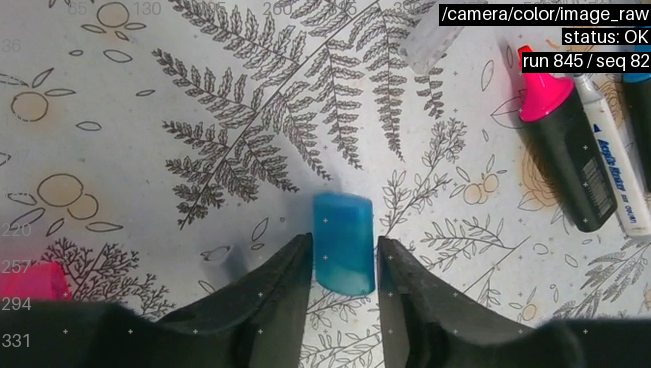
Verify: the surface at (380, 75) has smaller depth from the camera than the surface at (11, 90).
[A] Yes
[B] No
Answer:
B
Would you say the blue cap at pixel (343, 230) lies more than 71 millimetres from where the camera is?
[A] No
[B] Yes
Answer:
B
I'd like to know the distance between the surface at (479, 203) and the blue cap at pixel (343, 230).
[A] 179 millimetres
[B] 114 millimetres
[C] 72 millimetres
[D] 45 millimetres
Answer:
C
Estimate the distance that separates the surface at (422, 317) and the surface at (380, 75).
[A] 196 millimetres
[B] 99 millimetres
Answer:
B
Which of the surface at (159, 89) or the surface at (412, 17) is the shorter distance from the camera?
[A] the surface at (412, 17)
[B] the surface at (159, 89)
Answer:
B
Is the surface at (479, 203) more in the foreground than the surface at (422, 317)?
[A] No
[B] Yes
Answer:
A
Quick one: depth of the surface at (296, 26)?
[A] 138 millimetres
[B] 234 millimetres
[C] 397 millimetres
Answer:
A
